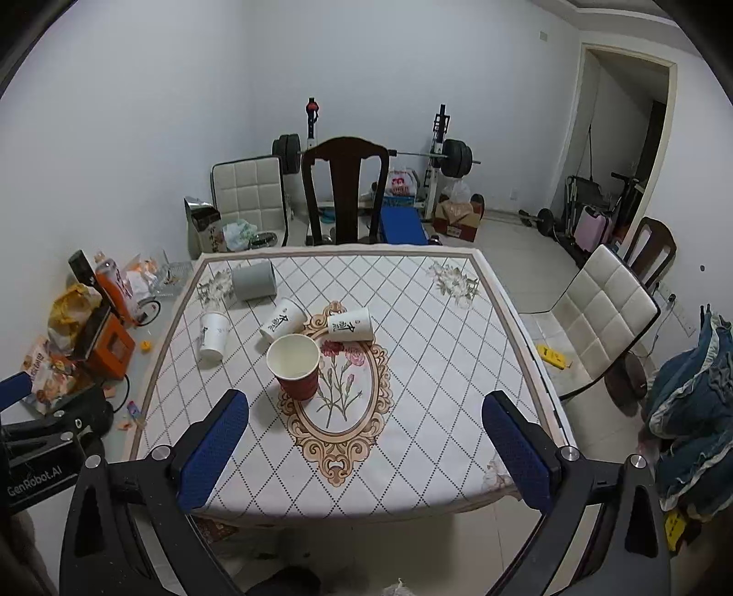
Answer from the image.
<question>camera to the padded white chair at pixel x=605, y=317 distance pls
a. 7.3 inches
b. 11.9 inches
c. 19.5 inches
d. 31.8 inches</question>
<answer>d. 31.8 inches</answer>
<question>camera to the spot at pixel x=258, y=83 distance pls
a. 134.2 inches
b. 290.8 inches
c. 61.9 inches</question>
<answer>c. 61.9 inches</answer>
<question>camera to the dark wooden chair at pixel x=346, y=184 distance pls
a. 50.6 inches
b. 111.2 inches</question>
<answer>a. 50.6 inches</answer>
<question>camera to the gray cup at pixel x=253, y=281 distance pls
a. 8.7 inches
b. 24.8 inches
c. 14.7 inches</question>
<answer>b. 24.8 inches</answer>
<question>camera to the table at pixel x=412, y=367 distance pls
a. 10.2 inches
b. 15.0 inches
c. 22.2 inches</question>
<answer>c. 22.2 inches</answer>
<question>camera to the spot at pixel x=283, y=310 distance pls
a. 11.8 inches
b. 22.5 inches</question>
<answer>b. 22.5 inches</answer>
